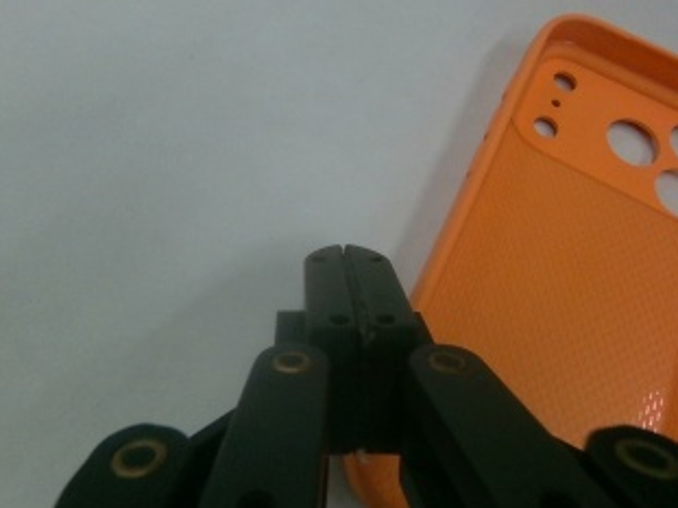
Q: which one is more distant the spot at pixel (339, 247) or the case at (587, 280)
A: The case at (587, 280)
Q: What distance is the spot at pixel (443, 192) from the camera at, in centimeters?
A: 13.5 cm
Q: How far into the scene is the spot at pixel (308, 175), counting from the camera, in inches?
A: 5.1 in
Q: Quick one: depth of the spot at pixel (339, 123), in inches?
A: 5.4 in
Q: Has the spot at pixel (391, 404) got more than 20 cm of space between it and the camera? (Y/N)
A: N
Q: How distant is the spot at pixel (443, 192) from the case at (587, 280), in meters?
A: 0.042 m
